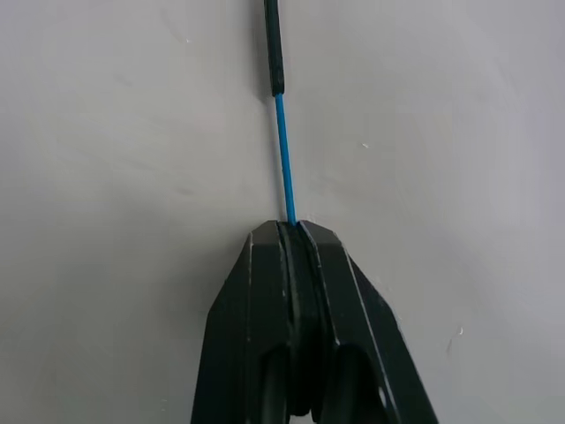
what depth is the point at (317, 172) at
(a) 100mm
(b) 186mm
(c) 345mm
a
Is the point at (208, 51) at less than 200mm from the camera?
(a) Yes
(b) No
a
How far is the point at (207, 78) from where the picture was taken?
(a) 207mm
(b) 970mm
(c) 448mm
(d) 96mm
d
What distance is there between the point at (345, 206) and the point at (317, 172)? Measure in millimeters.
13mm
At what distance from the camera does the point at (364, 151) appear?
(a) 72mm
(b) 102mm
b
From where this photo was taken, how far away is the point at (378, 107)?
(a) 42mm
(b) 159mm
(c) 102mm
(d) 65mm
c
